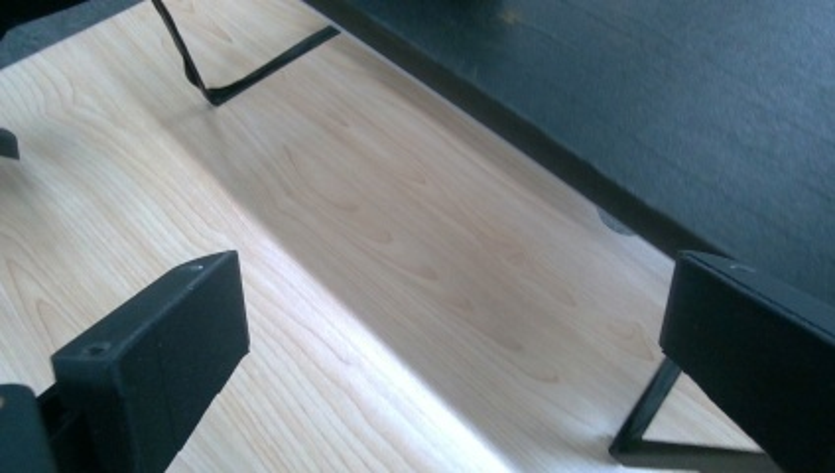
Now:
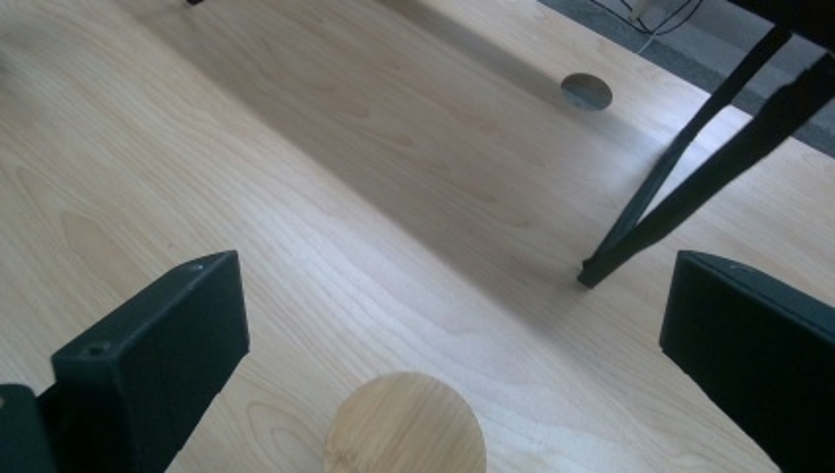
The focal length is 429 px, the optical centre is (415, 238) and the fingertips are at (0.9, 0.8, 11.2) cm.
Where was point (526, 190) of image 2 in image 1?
[555, 336]
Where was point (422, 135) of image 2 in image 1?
[446, 265]
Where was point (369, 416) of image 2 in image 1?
out of view
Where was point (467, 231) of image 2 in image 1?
[491, 387]
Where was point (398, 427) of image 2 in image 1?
out of view
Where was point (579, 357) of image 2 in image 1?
out of view
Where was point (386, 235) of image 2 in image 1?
[405, 390]
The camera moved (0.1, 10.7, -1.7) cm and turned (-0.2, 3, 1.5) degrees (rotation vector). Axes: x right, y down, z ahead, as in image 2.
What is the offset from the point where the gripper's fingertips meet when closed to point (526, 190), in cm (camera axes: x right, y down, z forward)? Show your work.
In image 1: (555, 336)
Lens distortion: small
Without the rotation = (555, 336) rotated by (0.2, -3, -1.5) degrees = (533, 330)
Parallax in y = 330 - 190 = 140 px
Pixels from centre = 330 - 238 = 92 px
Depth = (focal length · move down - pixels from centre · move ahead) / parallax = (429 · 10.7 - 92 · (-1.7)) / 140 = (4590.3 - (-156.4)) / 140 = 4746.7 / 140 = 33.9 cm
Right of the camera = (x - centre x) · depth / focal length = (526 - 415) · 33.9 / 429 = 8.8 cm
Down from the camera = (y - centre y) · depth / focal length = (190 - 238) · 33.9 / 429 = -3.8 cm
Offset = (right, down, depth) - fingertips = (8.8, -3.8, 33.9) - (0.9, 0.8, 11.2) = (7.9, -4.6, 22.7) cm
Between the fingers? no
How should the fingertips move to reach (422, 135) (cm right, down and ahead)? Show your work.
In image 1: (446, 265)
Lens distortion: small
Without the rotation = (446, 265) rotated by (0.2, -3, -1.5) degrees = (424, 263)
Parallax in y = 263 - 135 = 128 px
Pixels from centre = 263 - 238 = 25 px
Depth = (focal length · move down - pixels from centre · move ahead) / parallax = (429 · 10.7 - 25 · (-1.7)) / 128 = (4590.3 - (-42.5)) / 128 = 4632.8 / 128 = 36.2 cm
Right of the camera = (x - centre x) · depth / focal length = (422 - 415) · 36.2 / 429 = 0.6 cm
Down from the camera = (y - centre y) · depth / focal length = (135 - 238) · 36.2 / 429 = -8.7 cm
Offset = (right, down, depth) - fingertips = (0.6, -8.7, 36.2) - (0.9, 0.8, 11.2) = (-0.3, -9.5, 25.0) cm
Between the fingers? no
